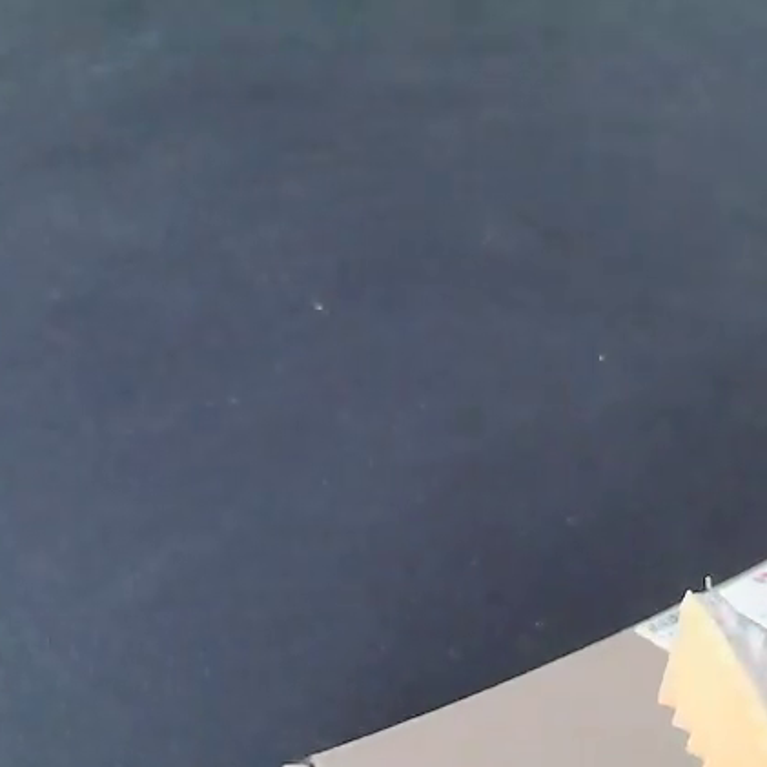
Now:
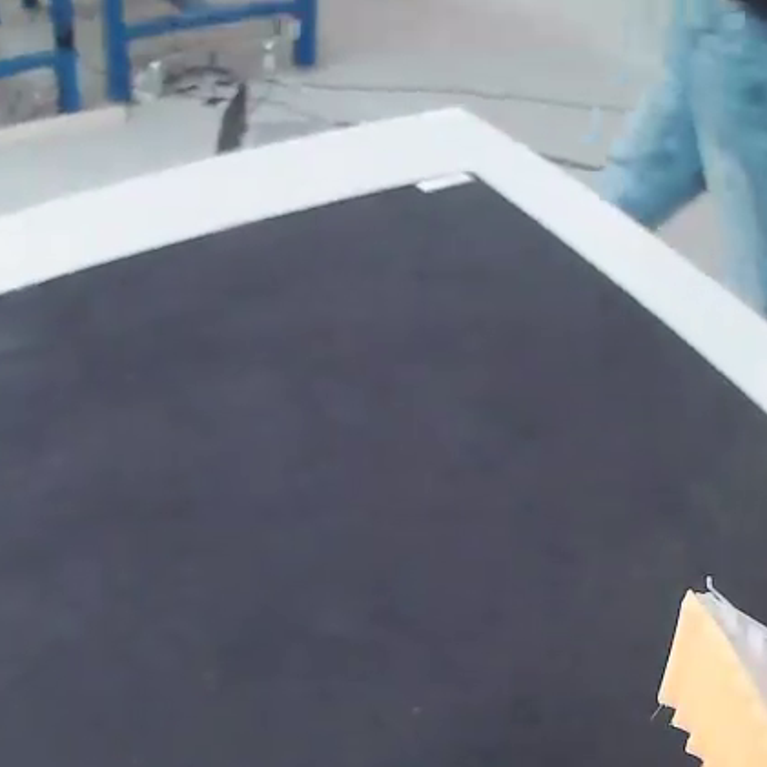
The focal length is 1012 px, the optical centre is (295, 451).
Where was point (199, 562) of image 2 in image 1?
[308, 150]
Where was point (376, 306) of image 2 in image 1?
out of view
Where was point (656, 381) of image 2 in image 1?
out of view
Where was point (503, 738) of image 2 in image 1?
[710, 416]
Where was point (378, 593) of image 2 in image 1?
[544, 202]
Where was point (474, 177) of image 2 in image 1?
out of view
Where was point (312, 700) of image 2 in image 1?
[462, 339]
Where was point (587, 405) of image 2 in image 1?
out of view
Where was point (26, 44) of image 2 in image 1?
out of view
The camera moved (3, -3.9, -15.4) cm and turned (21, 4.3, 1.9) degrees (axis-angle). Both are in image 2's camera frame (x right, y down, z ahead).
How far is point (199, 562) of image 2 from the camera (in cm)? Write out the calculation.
Same point in image 1: (308, 150)
Lens distortion: too large to triangulate
Depth by eye ≈ 64.0 cm
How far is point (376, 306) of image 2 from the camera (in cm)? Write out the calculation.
Same point in image 1: out of view, so can't triangulate
Depth by eye ≈ 86.3 cm
